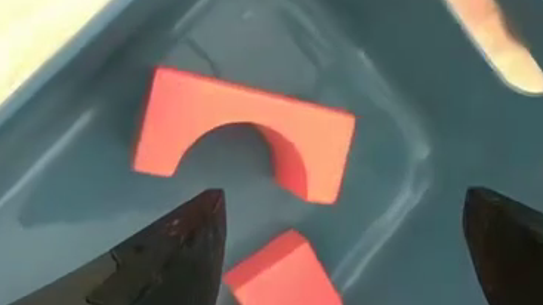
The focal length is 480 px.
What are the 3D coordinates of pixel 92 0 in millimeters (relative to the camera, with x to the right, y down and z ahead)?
(-55, -46, 147)

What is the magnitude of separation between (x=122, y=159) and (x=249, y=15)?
2.48 inches

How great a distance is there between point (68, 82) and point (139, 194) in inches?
1.71

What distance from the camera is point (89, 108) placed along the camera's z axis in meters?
0.150

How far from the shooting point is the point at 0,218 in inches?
5.78

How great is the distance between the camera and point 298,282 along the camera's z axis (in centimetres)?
16.7

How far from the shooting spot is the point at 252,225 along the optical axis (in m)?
0.175

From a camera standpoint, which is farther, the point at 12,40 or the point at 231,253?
the point at 231,253

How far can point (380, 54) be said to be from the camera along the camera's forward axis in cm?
17.0

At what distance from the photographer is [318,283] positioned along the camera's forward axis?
0.170m

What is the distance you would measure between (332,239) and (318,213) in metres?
0.012

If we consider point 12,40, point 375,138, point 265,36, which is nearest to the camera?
point 12,40

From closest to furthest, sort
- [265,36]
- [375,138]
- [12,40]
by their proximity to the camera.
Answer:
[12,40] → [265,36] → [375,138]

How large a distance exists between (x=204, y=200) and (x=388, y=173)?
0.109m

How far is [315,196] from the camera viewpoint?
150 millimetres

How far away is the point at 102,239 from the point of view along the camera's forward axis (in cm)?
15.8

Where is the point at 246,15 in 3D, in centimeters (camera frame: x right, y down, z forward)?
(-0.8, -4.6, 16.1)

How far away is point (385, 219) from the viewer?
0.627 ft

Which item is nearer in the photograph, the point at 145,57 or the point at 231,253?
the point at 145,57

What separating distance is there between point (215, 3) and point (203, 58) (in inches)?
0.73

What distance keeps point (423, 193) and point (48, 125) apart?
13.7cm

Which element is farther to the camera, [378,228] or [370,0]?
[378,228]

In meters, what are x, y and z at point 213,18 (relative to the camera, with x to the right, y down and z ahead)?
(-0.019, -0.044, 0.158)
